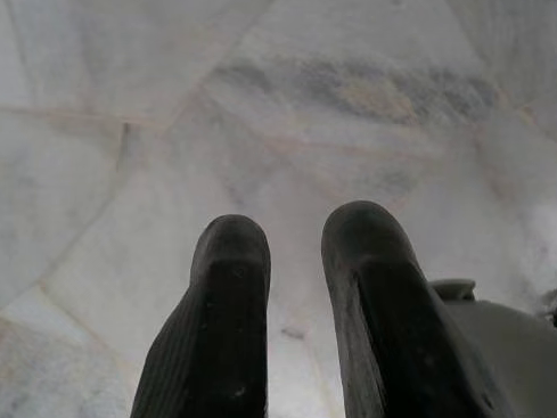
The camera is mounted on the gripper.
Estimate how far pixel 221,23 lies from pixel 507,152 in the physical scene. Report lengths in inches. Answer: 16.8 in
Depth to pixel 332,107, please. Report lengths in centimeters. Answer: 63.1 cm
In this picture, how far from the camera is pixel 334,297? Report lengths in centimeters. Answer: 8.9 cm
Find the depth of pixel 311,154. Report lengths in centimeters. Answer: 63.5 cm
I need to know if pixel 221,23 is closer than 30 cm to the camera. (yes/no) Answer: no
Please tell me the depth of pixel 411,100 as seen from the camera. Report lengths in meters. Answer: 0.622 m
